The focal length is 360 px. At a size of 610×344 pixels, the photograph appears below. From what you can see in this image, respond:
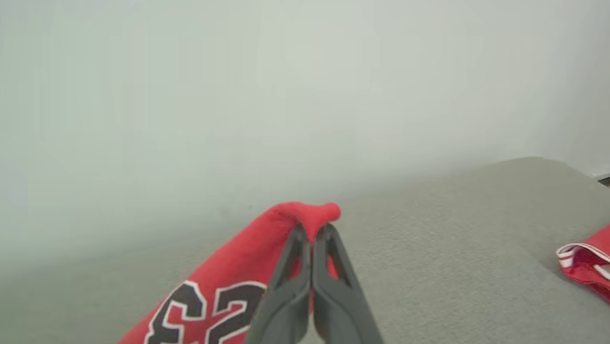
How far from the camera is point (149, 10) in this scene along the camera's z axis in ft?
1.322

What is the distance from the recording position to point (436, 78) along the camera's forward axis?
62.3 centimetres

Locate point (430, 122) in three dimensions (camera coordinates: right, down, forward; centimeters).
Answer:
(23.6, -9.4, 67.4)

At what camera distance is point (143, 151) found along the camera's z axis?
47.9cm

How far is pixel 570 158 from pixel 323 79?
0.861m

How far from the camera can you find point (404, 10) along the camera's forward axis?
0.533 m

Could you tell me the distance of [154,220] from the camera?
1.770 feet

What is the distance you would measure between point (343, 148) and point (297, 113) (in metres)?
0.116

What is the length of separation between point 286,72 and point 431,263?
1.032 feet

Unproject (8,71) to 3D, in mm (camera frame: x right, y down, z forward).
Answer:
(-314, -106, 376)

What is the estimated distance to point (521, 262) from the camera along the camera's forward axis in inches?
15.14

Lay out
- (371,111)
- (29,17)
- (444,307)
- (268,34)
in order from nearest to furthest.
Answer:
(444,307), (29,17), (268,34), (371,111)

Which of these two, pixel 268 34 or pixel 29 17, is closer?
pixel 29 17

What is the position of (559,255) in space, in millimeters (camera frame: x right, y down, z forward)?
(270, 89, 368)

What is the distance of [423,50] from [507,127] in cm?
33.8

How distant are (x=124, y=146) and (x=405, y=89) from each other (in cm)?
44.0

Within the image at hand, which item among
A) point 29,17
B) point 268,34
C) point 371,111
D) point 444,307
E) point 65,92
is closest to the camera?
point 444,307

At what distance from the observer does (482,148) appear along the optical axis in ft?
2.571

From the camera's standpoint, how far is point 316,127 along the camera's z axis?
1.880ft

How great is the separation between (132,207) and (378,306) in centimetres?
37.7

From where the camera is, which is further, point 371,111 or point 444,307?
point 371,111

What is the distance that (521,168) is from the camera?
578 millimetres

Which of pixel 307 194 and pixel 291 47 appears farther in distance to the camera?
pixel 307 194
